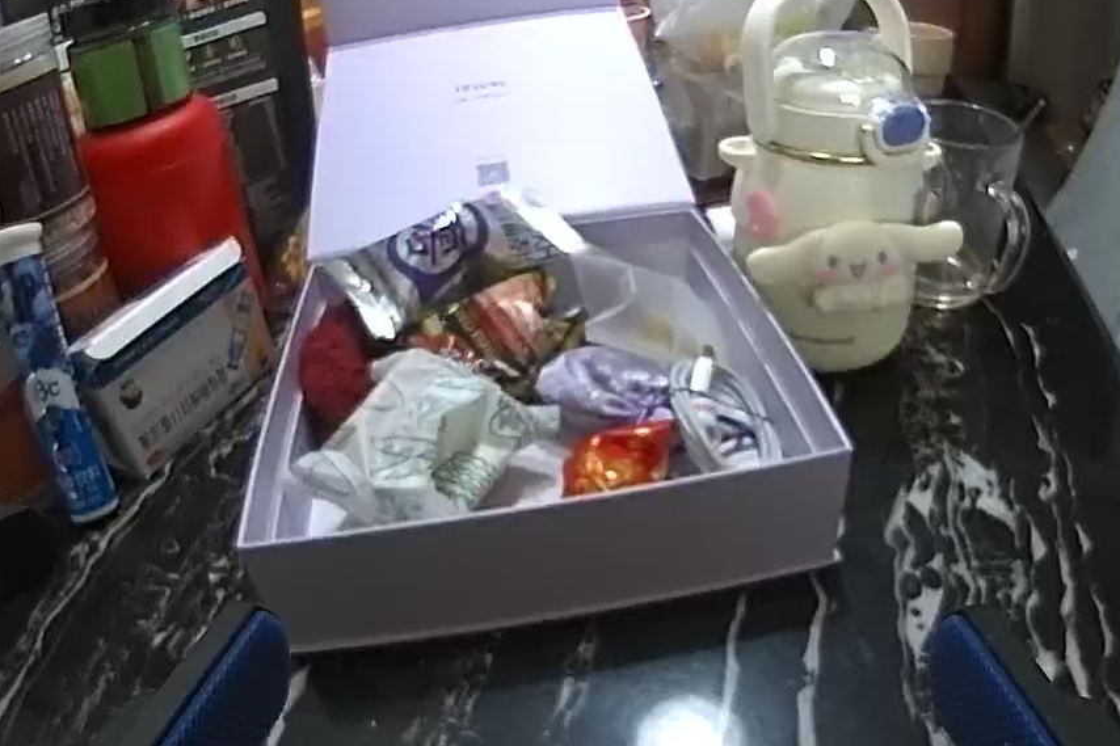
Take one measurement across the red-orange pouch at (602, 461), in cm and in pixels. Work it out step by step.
True size ≈ 4.8 cm
Edges: (562, 470), (675, 445)
Apparent size = sqrt((675 - 562)^2 + (470 - 445)^2) = 116 px
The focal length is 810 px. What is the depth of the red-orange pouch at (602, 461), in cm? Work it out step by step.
Depth = focal length * true size / apparent size = 810 * 4.8 / 116 = 33.5 cm
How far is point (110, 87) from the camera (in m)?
0.369
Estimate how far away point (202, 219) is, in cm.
43.2
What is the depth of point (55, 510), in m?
0.354
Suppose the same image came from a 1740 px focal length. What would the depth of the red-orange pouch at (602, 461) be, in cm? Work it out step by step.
Depth = focal length * true size / apparent size = 1740 * 4.8 / 116 = 72.0 cm
